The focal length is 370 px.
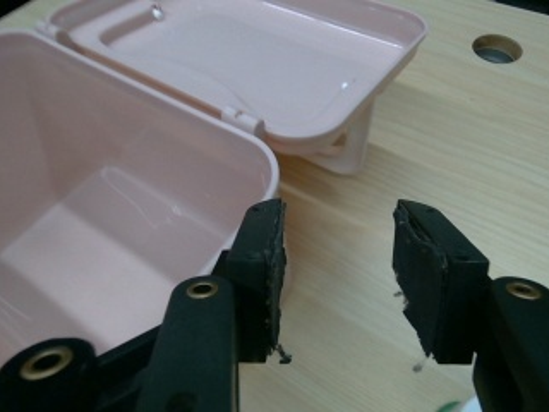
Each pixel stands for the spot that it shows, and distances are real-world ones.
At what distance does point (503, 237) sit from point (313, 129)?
18.0 centimetres

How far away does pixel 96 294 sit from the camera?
277 mm

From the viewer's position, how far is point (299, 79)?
23.9 centimetres

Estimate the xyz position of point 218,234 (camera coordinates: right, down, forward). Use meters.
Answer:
(-0.042, 0.022, 0.289)

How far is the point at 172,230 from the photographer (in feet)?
0.97

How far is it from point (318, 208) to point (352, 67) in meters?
0.11

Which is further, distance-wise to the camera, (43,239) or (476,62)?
(476,62)

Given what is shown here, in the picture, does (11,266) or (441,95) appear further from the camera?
(441,95)

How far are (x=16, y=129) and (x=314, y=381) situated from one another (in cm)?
26.1

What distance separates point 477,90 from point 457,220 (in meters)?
0.15

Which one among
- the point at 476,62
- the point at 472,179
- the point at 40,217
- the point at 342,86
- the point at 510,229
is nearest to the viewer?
the point at 342,86

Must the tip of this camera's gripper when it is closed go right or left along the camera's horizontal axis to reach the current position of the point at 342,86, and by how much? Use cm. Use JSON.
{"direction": "right", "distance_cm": 2.4}

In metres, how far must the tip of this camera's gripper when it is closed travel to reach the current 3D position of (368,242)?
0.17

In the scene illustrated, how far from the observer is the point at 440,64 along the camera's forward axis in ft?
1.20

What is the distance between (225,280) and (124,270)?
236mm

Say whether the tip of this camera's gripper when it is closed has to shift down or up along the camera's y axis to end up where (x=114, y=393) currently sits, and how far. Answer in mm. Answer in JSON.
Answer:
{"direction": "down", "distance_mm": 24}

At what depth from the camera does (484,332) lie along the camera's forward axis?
6.9 cm

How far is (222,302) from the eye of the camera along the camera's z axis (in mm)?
66

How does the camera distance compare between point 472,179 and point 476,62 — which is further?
point 476,62

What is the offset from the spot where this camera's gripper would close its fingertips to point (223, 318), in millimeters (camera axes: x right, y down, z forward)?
(-27, 12, -49)

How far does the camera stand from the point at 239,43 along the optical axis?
26.8cm

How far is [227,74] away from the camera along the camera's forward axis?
0.809ft

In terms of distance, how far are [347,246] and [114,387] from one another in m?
0.22

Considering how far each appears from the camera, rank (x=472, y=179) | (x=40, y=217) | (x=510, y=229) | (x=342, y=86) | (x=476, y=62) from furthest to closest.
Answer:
(x=476, y=62), (x=40, y=217), (x=472, y=179), (x=510, y=229), (x=342, y=86)

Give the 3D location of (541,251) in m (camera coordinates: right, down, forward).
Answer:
(0.191, 0.033, 0.250)

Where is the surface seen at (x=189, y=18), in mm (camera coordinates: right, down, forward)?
(-65, -145, 292)

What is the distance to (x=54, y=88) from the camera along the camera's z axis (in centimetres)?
26.0
